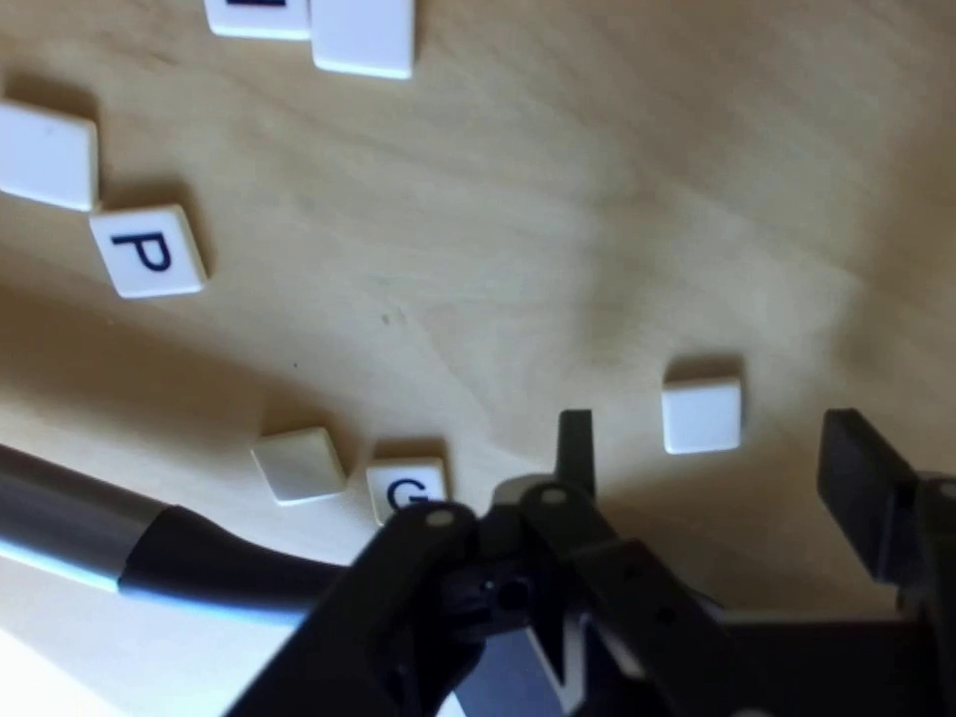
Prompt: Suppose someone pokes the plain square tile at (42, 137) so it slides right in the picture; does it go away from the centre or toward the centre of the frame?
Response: toward the centre

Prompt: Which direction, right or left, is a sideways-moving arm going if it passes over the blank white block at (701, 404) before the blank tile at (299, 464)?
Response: left

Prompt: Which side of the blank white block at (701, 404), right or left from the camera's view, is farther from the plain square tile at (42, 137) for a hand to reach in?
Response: right

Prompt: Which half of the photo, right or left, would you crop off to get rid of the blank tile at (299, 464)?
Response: left

